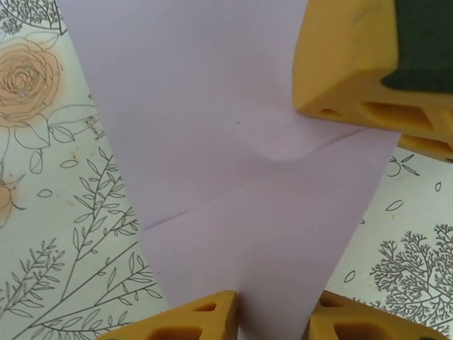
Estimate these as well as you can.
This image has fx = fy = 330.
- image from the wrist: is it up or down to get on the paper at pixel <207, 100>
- The answer is up.
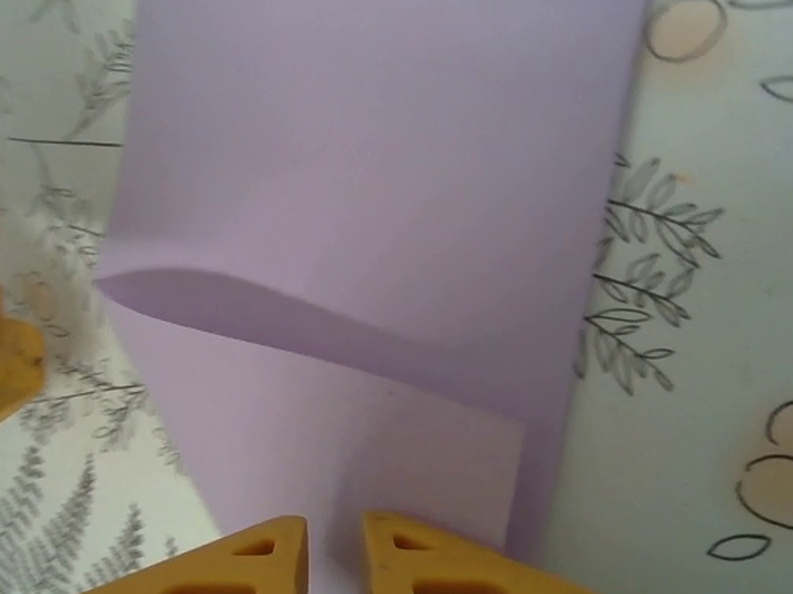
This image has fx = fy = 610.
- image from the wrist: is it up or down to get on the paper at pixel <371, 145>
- The answer is up.
